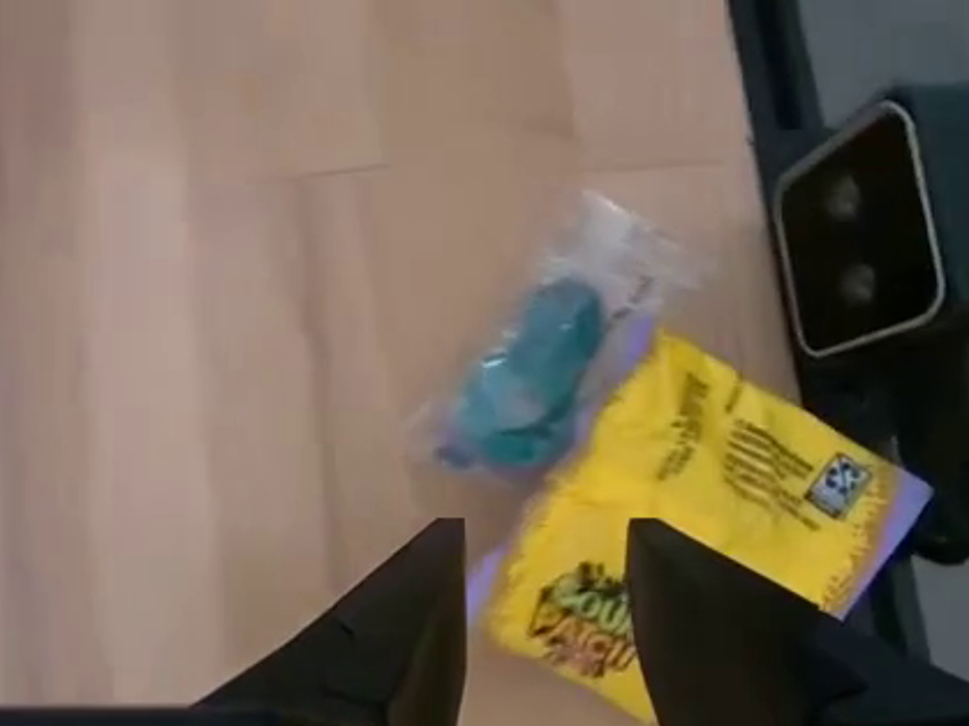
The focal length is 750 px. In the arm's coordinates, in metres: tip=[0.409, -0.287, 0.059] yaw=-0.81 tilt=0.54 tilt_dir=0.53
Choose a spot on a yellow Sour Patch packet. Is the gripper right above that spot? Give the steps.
Yellow Sour Patch packet: pixel (711, 458)
Where the gripper would land: (516, 555)
Gap right in the picture ≈ 0.039 m
Gap up in the picture ≈ 0.018 m
Picture right, in the arm's axes = (cos(yaw), sin(yaw)) = (cos(-0.81), sin(-0.81)) = (0.689, -0.724)
Picture up, in the arm's axes = (-sin(yaw), cos(yaw)) = (0.724, 0.689)
Move = gap right × picture right + gap up × picture up = 0.039 × (0.689, -0.724) + 0.018 × (0.724, 0.689) = (0.040, -0.016) m
Target = tip + move = (0.409, -0.287) + (0.040, -0.016) = (0.449, -0.303) m
Length of the move = √(0.040² + (-0.016)²) = 0.043 m
Lined up (within 0.02 m)? 0.043 ≥ 0.02, so no
